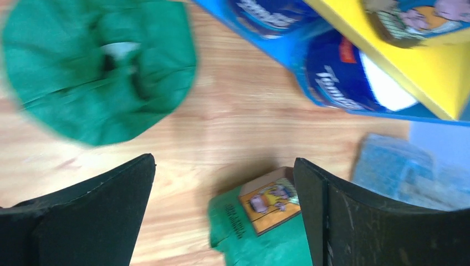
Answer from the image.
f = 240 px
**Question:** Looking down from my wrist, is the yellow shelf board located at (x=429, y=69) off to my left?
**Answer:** no

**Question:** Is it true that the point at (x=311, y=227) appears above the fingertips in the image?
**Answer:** no

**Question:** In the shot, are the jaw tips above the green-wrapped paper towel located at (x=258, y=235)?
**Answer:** yes

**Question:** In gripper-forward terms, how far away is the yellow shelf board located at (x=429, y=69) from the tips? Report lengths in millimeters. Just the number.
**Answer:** 90

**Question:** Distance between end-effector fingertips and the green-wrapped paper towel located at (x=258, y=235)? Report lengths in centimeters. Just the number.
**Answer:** 11.9

